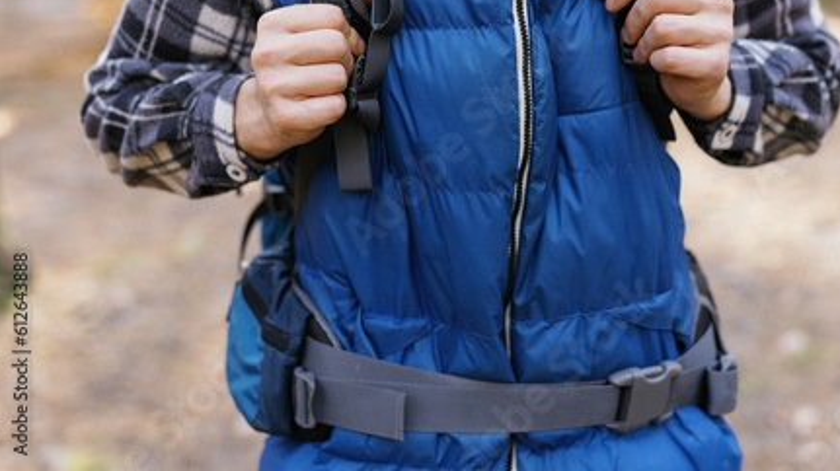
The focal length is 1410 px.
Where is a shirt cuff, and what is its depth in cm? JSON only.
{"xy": [221, 141], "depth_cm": 104.4}
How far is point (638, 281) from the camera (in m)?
1.036
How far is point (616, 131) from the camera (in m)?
1.008
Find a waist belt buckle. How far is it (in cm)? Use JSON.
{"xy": [644, 396], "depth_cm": 102.9}
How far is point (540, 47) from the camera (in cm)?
97.5
